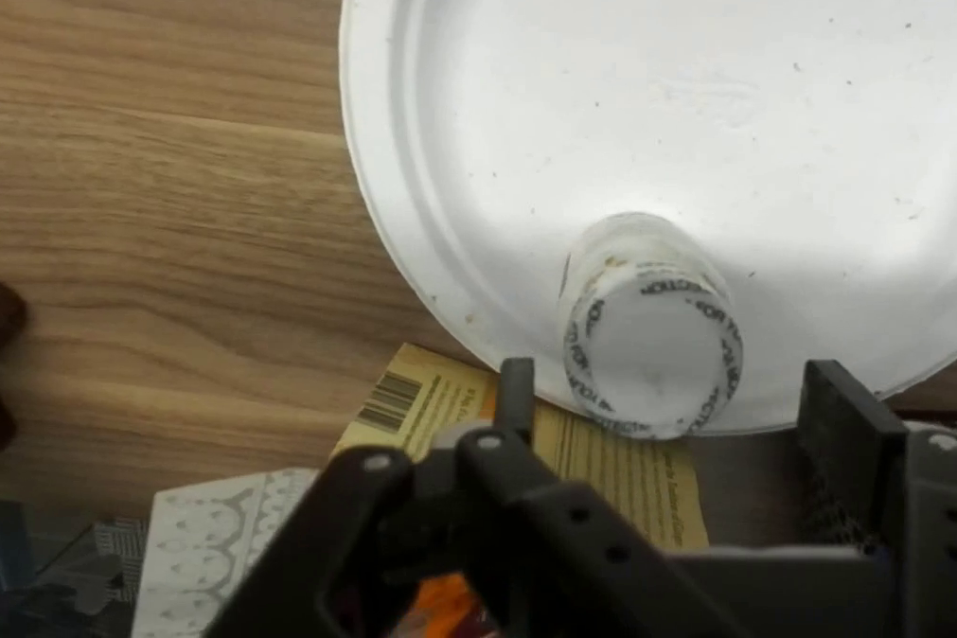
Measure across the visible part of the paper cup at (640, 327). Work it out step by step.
Real size ≈ 3.8 cm
Edge pixels: (563, 349), (730, 302)
Apparent size = √((730 - 563)² + (349 - 302)²) = 173 px
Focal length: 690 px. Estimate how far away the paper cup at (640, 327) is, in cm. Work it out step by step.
Distance from the camera = focal length · real size / apparent size = 690 · 3.8 / 173 = 15.2 cm
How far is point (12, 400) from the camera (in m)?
0.28
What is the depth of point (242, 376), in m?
0.27
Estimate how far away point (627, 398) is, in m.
0.16
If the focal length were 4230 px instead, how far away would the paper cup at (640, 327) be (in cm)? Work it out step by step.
Distance from the camera = focal length · real size / apparent size = 4230 · 3.8 / 173 = 92.9 cm
